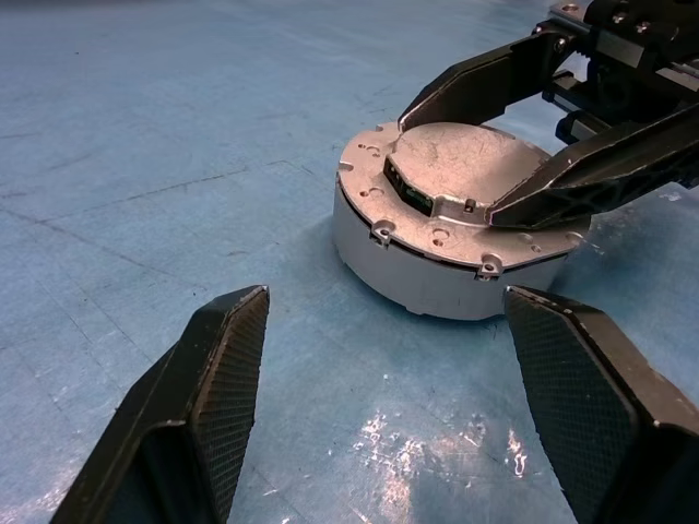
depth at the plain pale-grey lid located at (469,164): 155 millimetres
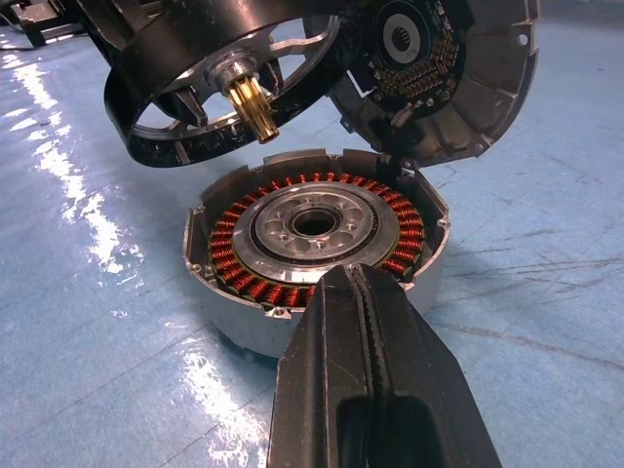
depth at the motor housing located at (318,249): 130 millimetres
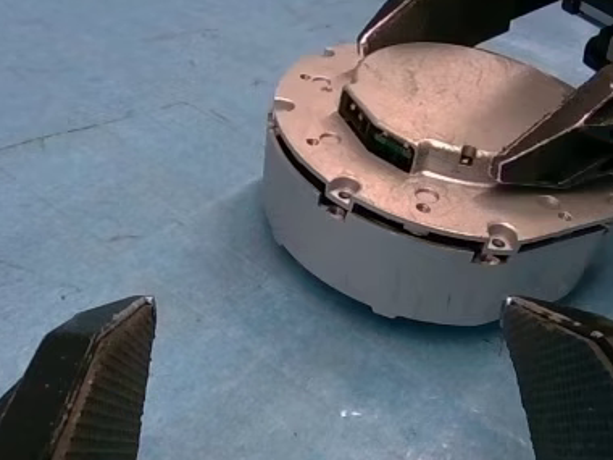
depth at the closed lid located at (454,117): 157 millimetres
